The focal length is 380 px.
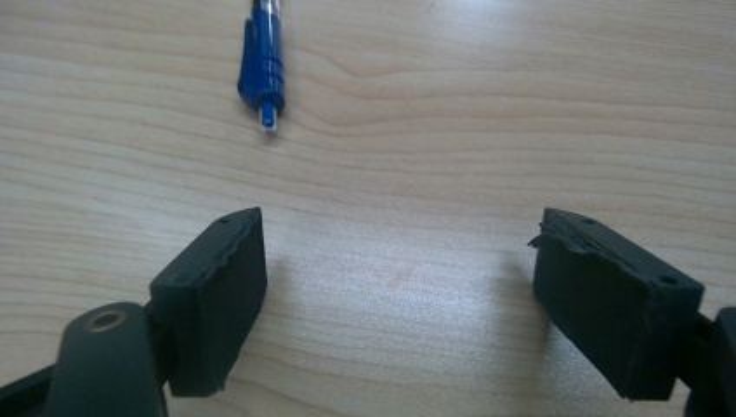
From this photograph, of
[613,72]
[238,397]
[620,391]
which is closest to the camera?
[620,391]

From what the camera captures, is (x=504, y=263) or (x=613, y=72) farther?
(x=613, y=72)

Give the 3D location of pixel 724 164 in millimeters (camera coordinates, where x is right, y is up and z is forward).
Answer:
(121, 15, 127)

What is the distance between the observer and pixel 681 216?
11.9 centimetres

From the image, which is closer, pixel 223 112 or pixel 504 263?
pixel 504 263

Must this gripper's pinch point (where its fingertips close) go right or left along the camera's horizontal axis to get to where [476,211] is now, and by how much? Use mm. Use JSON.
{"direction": "right", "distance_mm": 26}

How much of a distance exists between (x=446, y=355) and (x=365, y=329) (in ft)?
0.075

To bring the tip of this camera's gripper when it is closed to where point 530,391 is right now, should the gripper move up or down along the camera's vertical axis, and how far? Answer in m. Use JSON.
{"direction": "down", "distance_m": 0.041}

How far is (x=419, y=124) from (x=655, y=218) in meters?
0.082

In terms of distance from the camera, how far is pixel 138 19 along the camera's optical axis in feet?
0.531

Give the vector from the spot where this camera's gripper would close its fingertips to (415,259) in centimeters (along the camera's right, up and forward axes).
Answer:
(0.6, -0.9, 0.0)

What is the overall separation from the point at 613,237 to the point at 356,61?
0.363ft

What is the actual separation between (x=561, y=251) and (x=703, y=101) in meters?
0.114

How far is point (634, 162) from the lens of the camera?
12.8cm

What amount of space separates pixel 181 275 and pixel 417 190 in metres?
0.078

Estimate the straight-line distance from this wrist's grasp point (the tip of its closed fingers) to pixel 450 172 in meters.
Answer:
0.029

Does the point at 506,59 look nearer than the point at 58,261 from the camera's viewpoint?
No

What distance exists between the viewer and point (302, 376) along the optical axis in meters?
0.098

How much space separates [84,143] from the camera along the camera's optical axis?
13.1 centimetres

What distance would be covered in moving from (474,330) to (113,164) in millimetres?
127

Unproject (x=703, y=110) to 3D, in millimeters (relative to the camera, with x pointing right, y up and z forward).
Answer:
(123, 36, 137)

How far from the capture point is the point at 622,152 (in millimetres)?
130

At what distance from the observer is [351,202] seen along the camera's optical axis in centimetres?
12.1

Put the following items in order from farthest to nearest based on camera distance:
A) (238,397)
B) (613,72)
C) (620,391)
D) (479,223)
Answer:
(613,72)
(479,223)
(238,397)
(620,391)

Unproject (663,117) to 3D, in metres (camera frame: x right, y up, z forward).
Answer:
(0.108, 0.033, 0.136)

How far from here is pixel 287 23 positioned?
0.523ft

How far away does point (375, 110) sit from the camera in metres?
0.137
